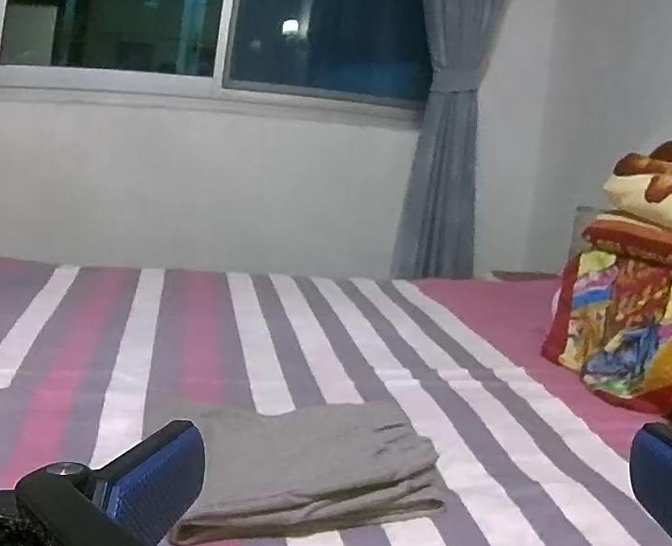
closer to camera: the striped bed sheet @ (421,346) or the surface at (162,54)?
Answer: The striped bed sheet @ (421,346).
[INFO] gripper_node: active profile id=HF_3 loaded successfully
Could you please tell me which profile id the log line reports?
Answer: The log line reports the profile id HF_3.
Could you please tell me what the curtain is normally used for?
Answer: Covering the window
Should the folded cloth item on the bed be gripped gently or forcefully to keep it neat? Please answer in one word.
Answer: Gently
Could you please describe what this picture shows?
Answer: A folded grey garment lies on a striped bed between two blue-padded gripper fingers, with a window, a curtain and a colourful stack of bedding in the background.
